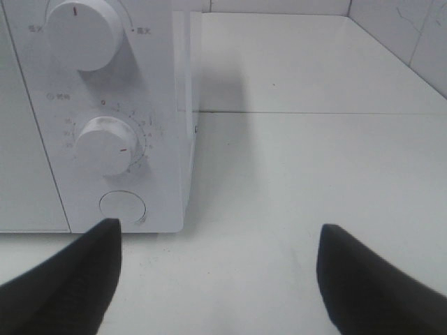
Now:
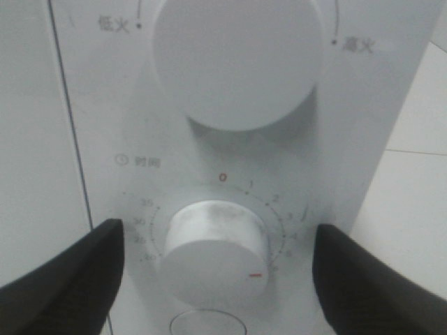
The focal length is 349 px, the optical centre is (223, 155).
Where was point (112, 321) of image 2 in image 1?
[64, 205]
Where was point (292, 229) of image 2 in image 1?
[148, 131]
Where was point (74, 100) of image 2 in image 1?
[23, 66]
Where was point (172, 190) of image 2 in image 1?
[79, 112]
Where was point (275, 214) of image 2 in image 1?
[135, 122]
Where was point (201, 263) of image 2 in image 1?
[95, 146]
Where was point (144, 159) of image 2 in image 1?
[61, 95]
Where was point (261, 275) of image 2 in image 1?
[126, 149]
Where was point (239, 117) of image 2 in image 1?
[90, 64]
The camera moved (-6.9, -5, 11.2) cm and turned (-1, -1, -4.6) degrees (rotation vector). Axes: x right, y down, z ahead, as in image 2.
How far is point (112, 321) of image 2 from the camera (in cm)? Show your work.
Match in image 1: (64, 205)
Lens distortion: small
Corrected for the turn = (64, 205) rotated by (1, 1, 4.6) degrees = (68, 186)
Shift in y = 186 - 321 = -135 px
Pixels from centre = 186 - 155 = 31 px
Depth = (focal length * move down - pixels from centre * move ahead) / shift = (349 * (-5) - 31 * 11.2) / (-135) = (-1745 - 347.2) / (-135) = -2092.2 / (-135) = 15.5 cm
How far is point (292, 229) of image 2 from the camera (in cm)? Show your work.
Match in image 1: (148, 131)
Lens distortion: small
Corrected for the turn = (148, 131) rotated by (1, 1, 4.6) degrees = (157, 119)
Shift in x = 157 - 292 = -135 px
Pixels from centre = 157 - 223 = -66 px
Depth = (focal length * move right - pixels from centre * move ahead) / shift = (349 * (-6.9) - (-66) * 11.2) / (-135) = (-2408.1 - (-739.2)) / (-135) = -1668.9 / (-135) = 12.4 cm
